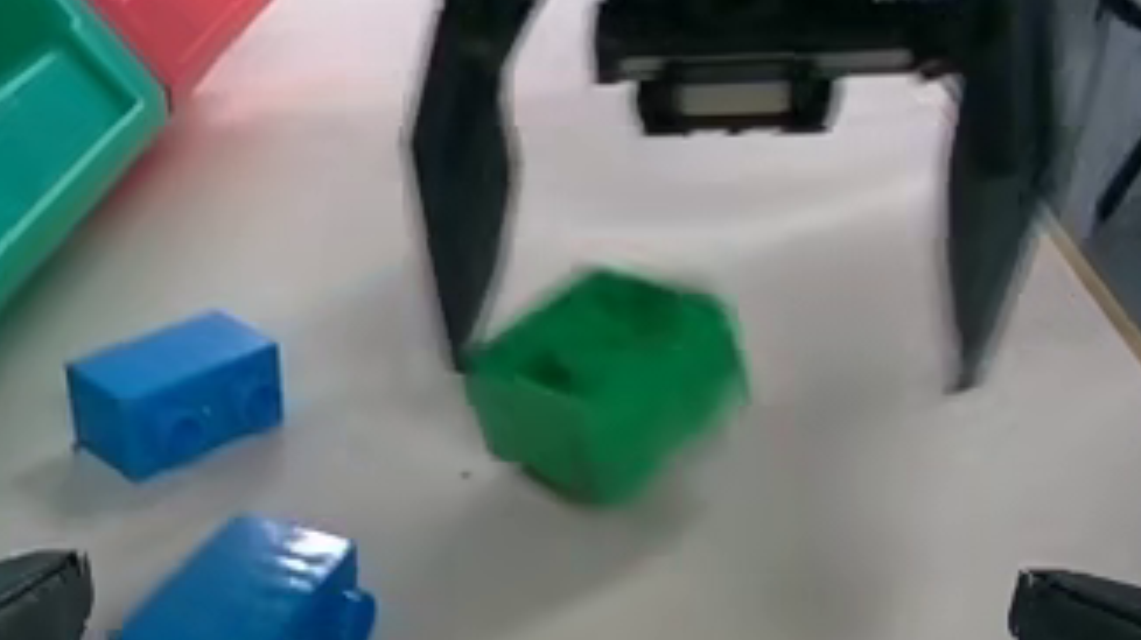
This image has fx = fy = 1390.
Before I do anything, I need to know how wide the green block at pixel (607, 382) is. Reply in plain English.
From the image, the width of the green block at pixel (607, 382) is estimated at 5 centimetres.

